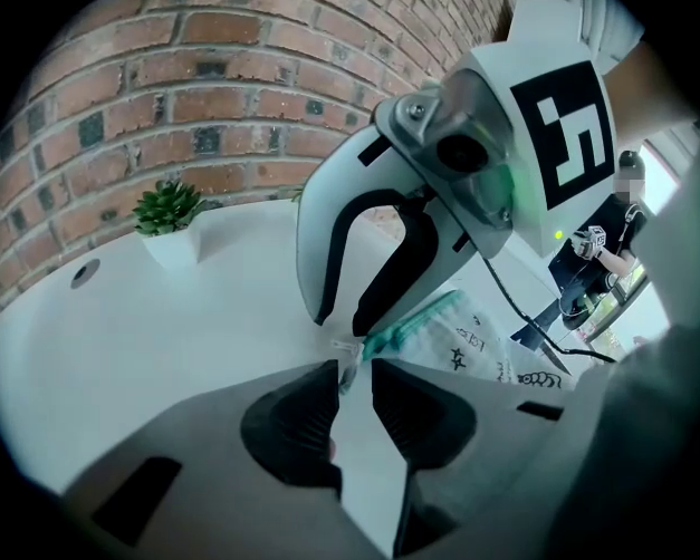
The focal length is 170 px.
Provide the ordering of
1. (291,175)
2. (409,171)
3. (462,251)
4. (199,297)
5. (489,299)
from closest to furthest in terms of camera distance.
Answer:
(409,171), (462,251), (199,297), (291,175), (489,299)

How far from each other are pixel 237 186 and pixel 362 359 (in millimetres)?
324

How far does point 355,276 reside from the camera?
0.192m

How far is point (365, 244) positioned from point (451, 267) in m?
0.155

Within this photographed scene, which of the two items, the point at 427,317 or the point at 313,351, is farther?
the point at 427,317

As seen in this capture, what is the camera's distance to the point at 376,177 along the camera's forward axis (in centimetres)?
8.1

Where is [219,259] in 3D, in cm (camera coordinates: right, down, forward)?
(-14.7, -2.3, 16.2)

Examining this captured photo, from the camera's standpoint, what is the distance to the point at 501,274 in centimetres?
53.2

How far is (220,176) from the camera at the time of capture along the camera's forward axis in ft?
0.683

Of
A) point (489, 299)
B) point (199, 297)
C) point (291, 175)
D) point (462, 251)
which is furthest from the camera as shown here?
point (489, 299)

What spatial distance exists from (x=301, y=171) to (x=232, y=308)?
29.1 cm

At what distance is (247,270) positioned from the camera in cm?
16.1

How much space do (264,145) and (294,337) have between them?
0.302 metres

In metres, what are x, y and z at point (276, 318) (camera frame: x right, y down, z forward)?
(-0.062, 0.032, 0.133)

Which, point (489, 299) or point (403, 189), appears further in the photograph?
point (489, 299)

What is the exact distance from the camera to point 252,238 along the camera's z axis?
0.201m

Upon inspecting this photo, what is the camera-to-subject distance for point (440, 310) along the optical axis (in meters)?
0.156

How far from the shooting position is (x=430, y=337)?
0.420 feet

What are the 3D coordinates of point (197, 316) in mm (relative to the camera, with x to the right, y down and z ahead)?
(-129, 31, 113)

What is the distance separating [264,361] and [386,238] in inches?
9.82

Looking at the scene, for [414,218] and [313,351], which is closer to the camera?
[414,218]

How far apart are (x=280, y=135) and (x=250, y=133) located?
5.1 cm

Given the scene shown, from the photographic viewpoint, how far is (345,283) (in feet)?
0.590
